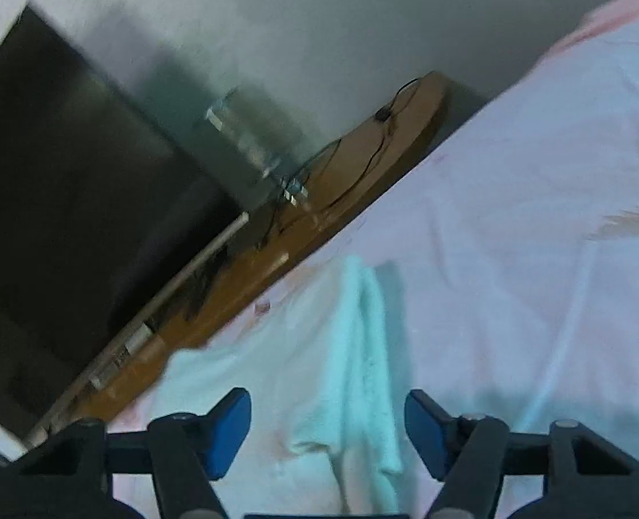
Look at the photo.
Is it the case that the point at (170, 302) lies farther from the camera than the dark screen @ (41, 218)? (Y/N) Y
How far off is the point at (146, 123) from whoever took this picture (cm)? Approximately 75.4 cm
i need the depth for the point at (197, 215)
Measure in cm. Approximately 85.3 cm
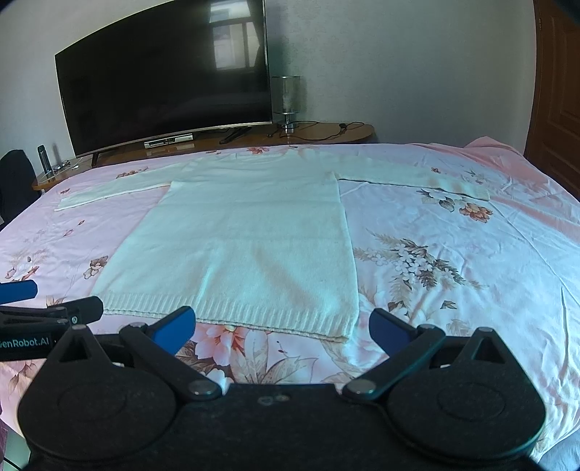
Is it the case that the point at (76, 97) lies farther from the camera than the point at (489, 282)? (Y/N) Y
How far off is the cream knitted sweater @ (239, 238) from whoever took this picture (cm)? Approximately 39.6 cm
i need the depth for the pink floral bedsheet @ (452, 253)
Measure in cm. Approximately 34.9 cm
